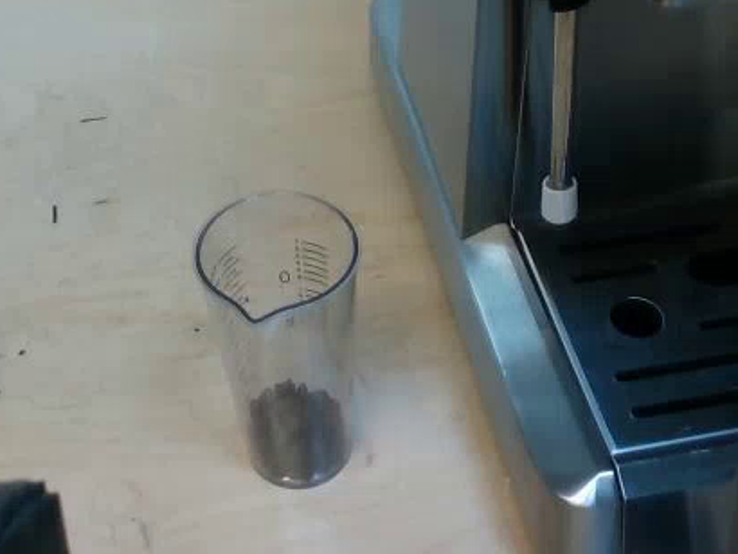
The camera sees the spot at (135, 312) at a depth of 0.474 m.
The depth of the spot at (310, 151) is 0.545 m.
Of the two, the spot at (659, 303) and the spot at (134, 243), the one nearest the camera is the spot at (659, 303).
